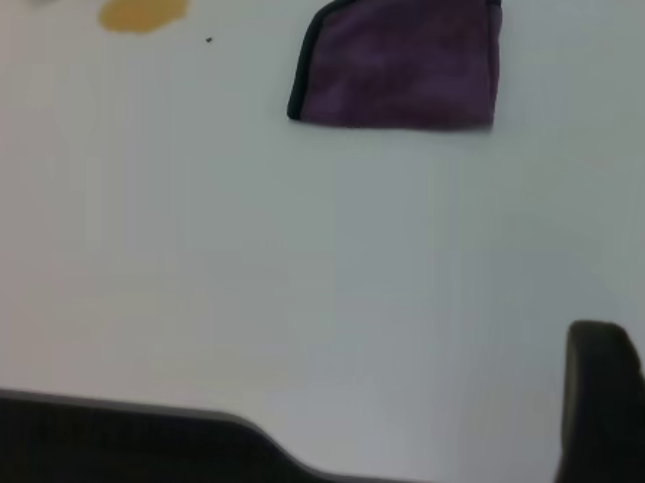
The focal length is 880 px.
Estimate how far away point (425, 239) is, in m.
0.52
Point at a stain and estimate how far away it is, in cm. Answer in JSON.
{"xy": [144, 6], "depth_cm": 61.1}
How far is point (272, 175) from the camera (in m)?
0.54
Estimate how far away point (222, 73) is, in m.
0.58
